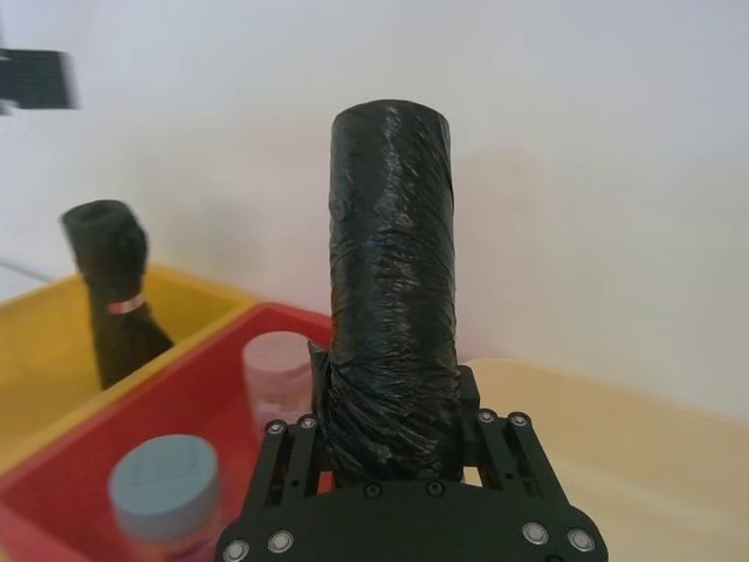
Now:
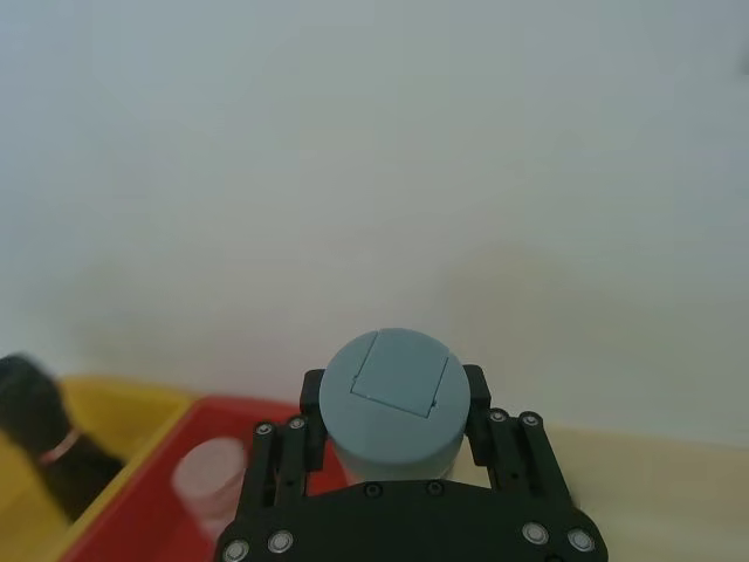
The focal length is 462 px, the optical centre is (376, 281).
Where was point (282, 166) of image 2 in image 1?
[439, 70]
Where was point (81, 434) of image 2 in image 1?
[145, 301]
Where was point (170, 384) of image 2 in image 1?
[230, 287]
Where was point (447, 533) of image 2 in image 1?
on the gripper
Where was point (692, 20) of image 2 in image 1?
out of view
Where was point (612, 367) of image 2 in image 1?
[704, 333]
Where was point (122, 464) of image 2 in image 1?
[171, 345]
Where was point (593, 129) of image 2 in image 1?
out of view
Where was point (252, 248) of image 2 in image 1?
hidden
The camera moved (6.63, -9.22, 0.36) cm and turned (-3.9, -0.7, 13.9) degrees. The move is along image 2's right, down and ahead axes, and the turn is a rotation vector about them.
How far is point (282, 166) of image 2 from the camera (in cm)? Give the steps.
Match in image 1: (439, 70)
Lens distortion: small
Without the rotation = (439, 70) rotated by (3.9, 0.7, -13.9) degrees = (389, 21)
Shift in y = 21 − 166 = -145 px
Pixels from centre = 21 − 281 = -260 px
Depth = (focal length × move down − pixels from centre × move ahead) ÷ shift = (462 × (-9.22) − (-260) × 0.36) ÷ (-145) = (-4259.64 − (-93.6)) ÷ (-145) = -4166.04 ÷ (-145) = 28.7 cm
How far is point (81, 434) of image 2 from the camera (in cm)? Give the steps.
Match in image 1: (145, 301)
Lens distortion: small
Without the rotation = (145, 301) rotated by (3.9, 0.7, -13.9) degrees = (161, 323)
Shift in y = 323 − 434 = -111 px
Pixels from centre = 323 − 281 = 42 px
Depth = (focal length × move down − pixels from centre × move ahead) ÷ shift = (462 × (-9.22) − 42 × 0.36) ÷ (-111) = (-4259.64 − 15.12) ÷ (-111) = -4274.76 ÷ (-111) = 38.5 cm
